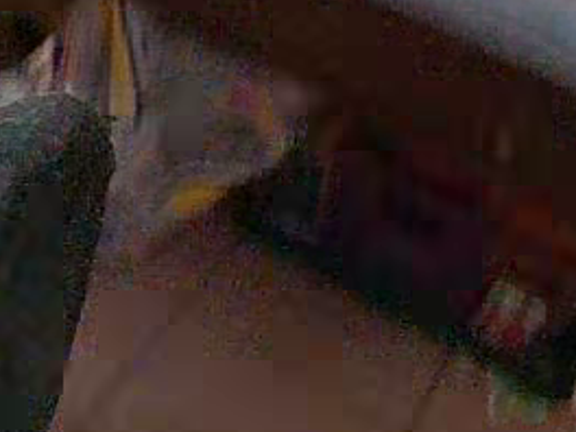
Operator: Compare the depth of the spot at [53, 118] and the spot at [343, 217]; which is closer to the camera? Return JSON.
Robot: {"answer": "spot at [53, 118]"}
Operator: closest to cam between the spot at [55, 304] and the spot at [180, 315]? Return JSON.
Robot: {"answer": "spot at [55, 304]"}
Operator: the depth at the spot at [450, 55] (cm)? Return JSON.
Robot: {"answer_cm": 22.2}
